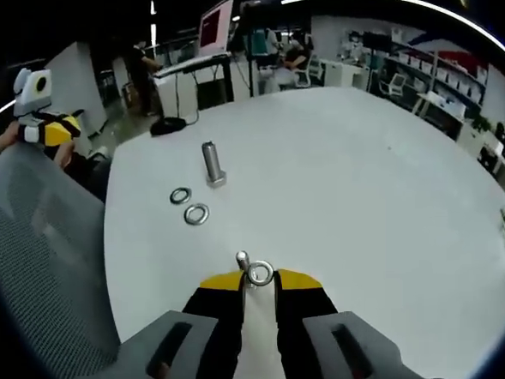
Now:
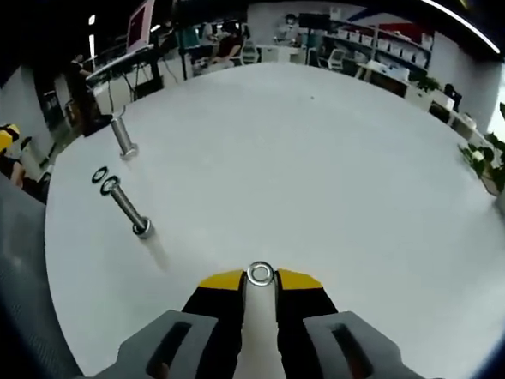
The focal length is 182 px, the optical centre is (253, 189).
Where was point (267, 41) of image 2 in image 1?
[332, 57]
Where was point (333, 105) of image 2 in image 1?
[406, 159]
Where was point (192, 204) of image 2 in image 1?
[291, 260]
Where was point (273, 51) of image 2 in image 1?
[337, 69]
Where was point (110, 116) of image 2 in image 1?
[182, 120]
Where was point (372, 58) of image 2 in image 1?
[431, 88]
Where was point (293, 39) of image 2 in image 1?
[356, 58]
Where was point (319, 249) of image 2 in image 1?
[380, 311]
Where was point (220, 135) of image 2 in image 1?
[313, 185]
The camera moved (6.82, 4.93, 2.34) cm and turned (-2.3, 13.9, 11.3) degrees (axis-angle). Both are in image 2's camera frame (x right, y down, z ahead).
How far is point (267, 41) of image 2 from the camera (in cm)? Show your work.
Match in image 1: (332, 57)
Lens distortion: too large to triangulate
Estimated depth ~ 367.6 cm
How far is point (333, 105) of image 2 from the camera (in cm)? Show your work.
Match in image 1: (406, 159)
Lens distortion: too large to triangulate
Estimated depth ~ 35.1 cm
